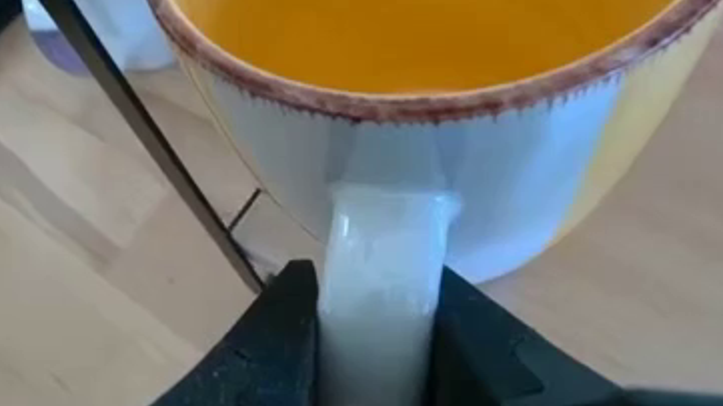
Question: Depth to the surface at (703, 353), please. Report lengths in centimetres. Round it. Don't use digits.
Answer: Eighteen centimetres.

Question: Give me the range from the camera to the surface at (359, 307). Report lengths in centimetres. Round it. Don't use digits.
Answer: Eight centimetres.

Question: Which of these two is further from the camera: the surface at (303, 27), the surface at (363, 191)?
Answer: The surface at (303, 27).

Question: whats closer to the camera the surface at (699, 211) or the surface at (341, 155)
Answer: The surface at (341, 155).

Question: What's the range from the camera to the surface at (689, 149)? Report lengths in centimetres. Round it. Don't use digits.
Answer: Twenty-one centimetres.

